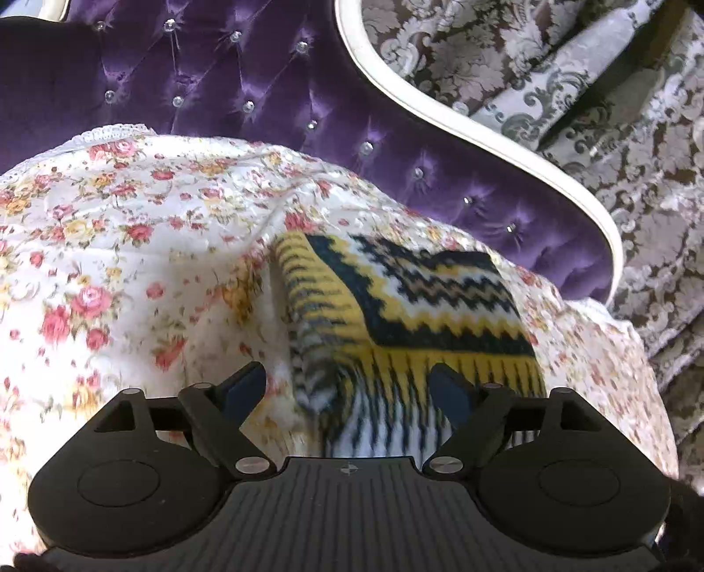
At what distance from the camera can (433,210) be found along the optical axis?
51.1 centimetres

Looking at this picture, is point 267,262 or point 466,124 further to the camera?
point 466,124

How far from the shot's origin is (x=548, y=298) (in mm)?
505

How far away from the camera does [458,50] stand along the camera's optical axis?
1.361 feet

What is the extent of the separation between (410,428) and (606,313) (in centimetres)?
73.3

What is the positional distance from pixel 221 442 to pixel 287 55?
48.1cm

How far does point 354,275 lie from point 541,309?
1.268 feet

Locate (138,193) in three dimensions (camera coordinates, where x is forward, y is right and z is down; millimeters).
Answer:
(244, -189, -91)

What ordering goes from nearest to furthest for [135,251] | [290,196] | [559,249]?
[135,251]
[290,196]
[559,249]

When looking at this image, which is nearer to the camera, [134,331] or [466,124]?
[134,331]

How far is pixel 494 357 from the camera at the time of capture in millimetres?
210

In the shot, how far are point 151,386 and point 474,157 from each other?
0.52m

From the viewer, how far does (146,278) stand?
0.634 ft

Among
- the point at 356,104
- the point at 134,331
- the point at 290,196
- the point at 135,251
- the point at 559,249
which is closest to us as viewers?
the point at 134,331

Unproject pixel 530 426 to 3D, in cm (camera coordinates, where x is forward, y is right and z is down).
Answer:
(8.4, 5.6, 4.1)

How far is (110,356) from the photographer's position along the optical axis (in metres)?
0.15

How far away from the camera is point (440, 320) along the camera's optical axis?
220 mm

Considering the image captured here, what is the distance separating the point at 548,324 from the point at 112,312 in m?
0.53

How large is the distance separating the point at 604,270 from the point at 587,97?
0.36m

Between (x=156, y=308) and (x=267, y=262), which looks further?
(x=267, y=262)

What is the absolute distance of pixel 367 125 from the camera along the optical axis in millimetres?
449

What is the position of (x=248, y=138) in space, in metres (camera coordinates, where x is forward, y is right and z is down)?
(0.431, -0.147, -0.229)

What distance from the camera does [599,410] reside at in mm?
338
